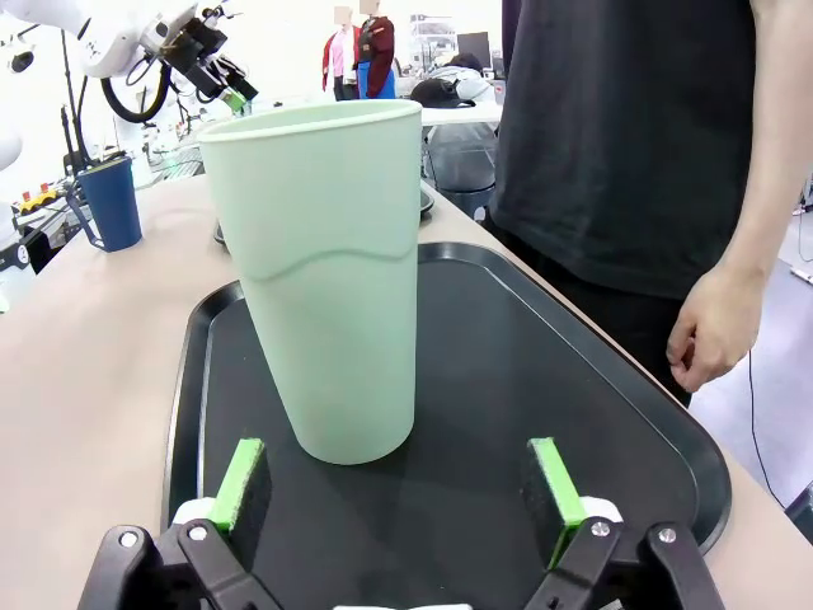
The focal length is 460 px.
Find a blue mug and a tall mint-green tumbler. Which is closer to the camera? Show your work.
Blue mug: at (112, 202), depth ≈ 50.3 cm
Tall mint-green tumbler: at (334, 267), depth ≈ 16.0 cm
Compare the depths: 16.0 < 50.3
Closer to the camera: tall mint-green tumbler
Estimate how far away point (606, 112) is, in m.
0.346
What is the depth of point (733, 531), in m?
0.158
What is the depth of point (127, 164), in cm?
50.7
